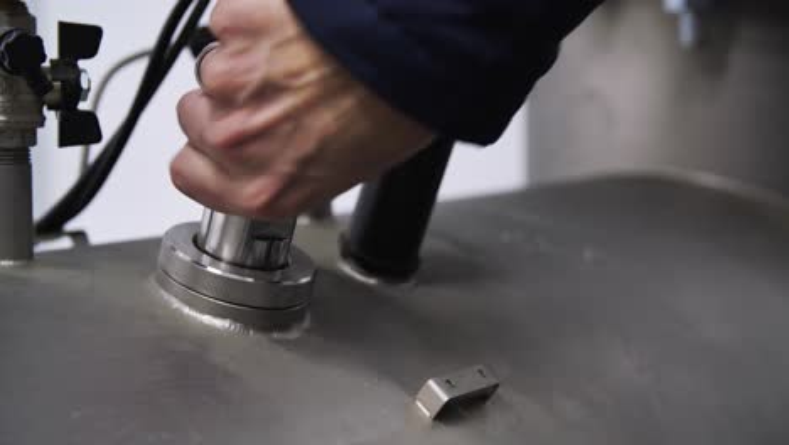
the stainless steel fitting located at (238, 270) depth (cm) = 49
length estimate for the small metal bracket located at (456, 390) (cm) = 3
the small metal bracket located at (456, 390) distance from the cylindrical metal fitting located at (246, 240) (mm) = 100
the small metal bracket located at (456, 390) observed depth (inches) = 19
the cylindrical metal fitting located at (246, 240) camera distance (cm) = 49
